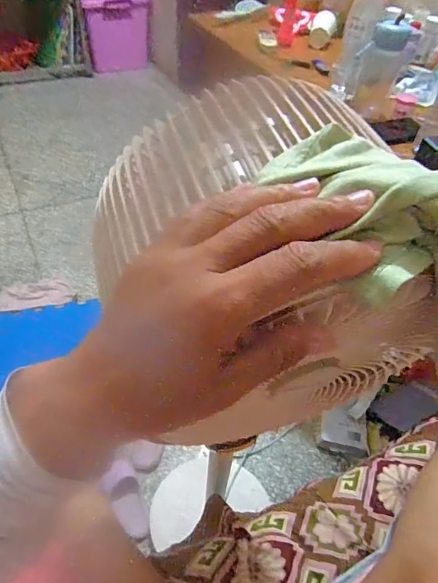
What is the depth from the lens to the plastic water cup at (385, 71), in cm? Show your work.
Edges: (404, 12), (357, 112)
True span across the view ≈ 23.5 cm
Span in the image = √((404 - 357)² + (112 - 12)²) = 110 px
Focal length ≈ 410 px
Depth = focal length · true span / span in the image = 410 · 23.5 / 110 = 87.6 cm
